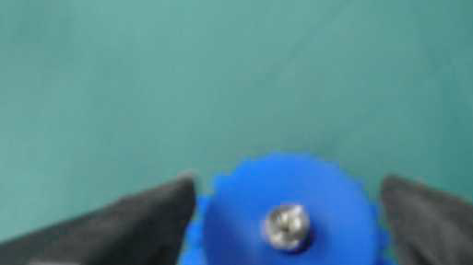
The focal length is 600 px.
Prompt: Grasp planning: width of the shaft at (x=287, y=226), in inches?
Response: 0.5 inches.

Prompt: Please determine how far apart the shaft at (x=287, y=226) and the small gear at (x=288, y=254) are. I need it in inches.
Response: 0.3 inches.

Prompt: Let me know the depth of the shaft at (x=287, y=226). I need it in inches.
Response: 6.3 inches.

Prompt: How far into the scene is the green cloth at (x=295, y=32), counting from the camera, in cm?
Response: 24.8 centimeters.

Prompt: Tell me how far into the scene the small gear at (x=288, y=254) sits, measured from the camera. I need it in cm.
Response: 16.4 centimeters.

